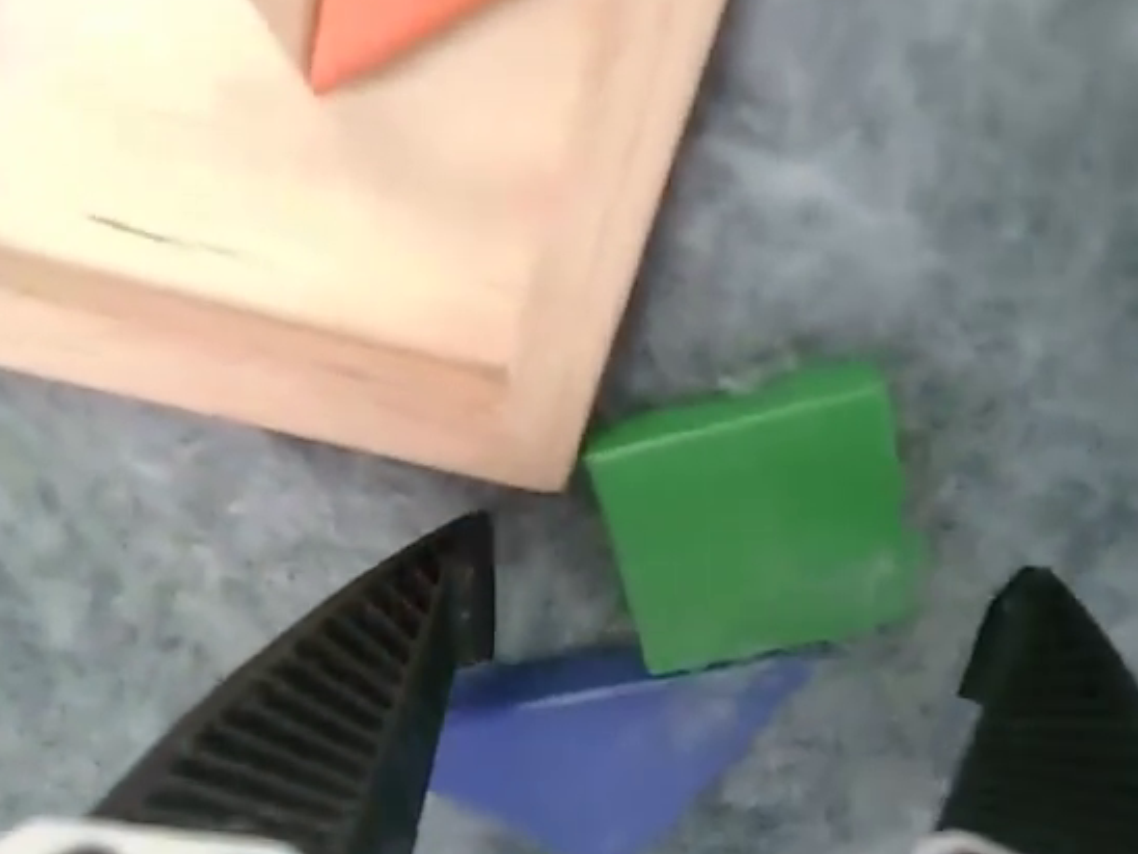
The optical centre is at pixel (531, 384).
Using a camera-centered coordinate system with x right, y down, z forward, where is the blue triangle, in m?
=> 0.007, 0.051, 0.133
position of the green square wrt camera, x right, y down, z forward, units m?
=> 0.028, 0.018, 0.116
